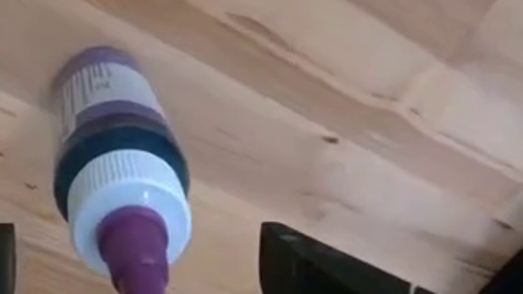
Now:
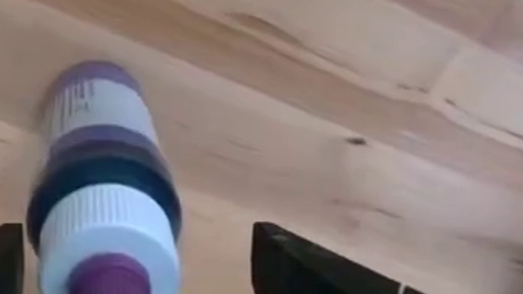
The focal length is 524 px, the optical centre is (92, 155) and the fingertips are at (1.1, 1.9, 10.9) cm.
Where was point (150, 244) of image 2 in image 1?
[170, 200]
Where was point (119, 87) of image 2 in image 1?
[131, 71]
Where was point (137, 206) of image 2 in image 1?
[159, 169]
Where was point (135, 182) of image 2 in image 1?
[156, 150]
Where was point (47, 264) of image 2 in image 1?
[79, 213]
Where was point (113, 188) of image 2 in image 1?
[138, 153]
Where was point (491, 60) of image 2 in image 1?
[454, 78]
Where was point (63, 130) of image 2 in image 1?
[87, 104]
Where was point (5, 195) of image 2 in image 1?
[12, 167]
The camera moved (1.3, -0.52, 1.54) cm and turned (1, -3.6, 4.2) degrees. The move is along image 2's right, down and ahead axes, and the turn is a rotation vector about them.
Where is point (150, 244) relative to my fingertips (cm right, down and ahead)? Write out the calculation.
Same point in image 1: (170, 200)
Lens distortion: small
Corrected for the turn = (170, 200) rotated by (-1, 3.6, -4.2) degrees = (208, 203)
Disparity in x = 208 - 150 = 58 px
Pixels from centre = 208 - 92 = 116 px
Depth = (focal length * move right - pixels from centre * move ahead) / disparity = (524 * 1.3 - 116 * 1.54) / 58 = (681.2 - 178.64) / 58 = 502.56 / 58 = 8.7 cm
Right of the camera = (x - centre x) * depth / focal length = (150 - 92) * 8.7 / 524 = 1.0 cm
Down from the camera = (y - centre y) * depth / focal length = (244 - 155) * 8.7 / 524 = 1.5 cm
Offset = (right, down, depth) - fingertips = (1.0, 1.5, 8.7) - (1.1, 1.9, 10.9) = (-0.1, -0.4, -2.2) cm
Would closing now pinch that exact spot? maybe
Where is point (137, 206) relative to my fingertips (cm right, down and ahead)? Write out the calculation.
Same point in image 1: (159, 169)
Lens distortion: small
Corrected for the turn = (159, 169) rotated by (-1, 3.6, -4.2) degrees = (194, 172)
Disparity in x = 194 - 137 = 57 px
Pixels from centre = 194 - 92 = 102 px
Depth = (focal length * move right - pixels from centre * move ahead) / disparity = (524 * 1.3 - 102 * 1.54) / 57 = (681.2 - 157.08) / 57 = 524.12 / 57 = 9.2 cm
Right of the camera = (x - centre x) * depth / focal length = (137 - 92) * 9.2 / 524 = 0.8 cm
Down from the camera = (y - centre y) * depth / focal length = (206 - 155) * 9.2 / 524 = 0.9 cm
Offset = (right, down, depth) - fingertips = (0.8, 0.9, 9.2) - (1.1, 1.9, 10.9) = (-0.3, -1.0, -1.7) cm
Would closing now pinch that exact spot? maybe
